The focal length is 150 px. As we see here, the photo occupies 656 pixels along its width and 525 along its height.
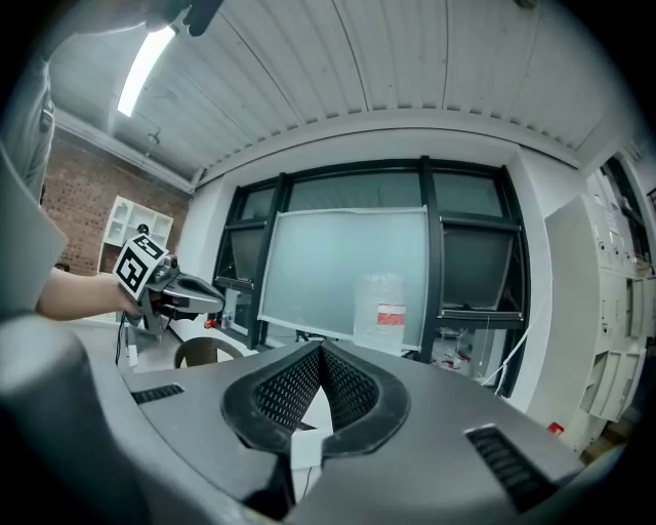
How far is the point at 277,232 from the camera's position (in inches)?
66.93

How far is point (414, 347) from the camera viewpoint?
41.69 inches

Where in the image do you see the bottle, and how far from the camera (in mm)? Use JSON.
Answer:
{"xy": [381, 307], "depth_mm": 680}

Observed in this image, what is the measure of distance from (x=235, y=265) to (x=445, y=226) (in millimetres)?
2410

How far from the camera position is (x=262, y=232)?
1817mm

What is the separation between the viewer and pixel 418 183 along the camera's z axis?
4.407 feet

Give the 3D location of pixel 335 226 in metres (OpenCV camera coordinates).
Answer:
(0.082, -0.361, 1.464)

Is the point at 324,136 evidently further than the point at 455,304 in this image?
Yes

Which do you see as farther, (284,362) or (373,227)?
(373,227)

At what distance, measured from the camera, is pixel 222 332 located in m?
1.666

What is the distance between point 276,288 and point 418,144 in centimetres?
198.9

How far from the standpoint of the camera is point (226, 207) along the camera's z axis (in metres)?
1.947

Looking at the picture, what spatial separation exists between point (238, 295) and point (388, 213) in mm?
1971

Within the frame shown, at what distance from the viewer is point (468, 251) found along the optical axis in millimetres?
1080

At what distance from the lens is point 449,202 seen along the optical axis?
118.7cm

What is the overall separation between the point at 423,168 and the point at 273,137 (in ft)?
5.519

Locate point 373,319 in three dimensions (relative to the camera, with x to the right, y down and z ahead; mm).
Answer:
(219, 263, 690)

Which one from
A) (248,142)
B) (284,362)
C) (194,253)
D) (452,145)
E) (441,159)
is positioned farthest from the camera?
(194,253)
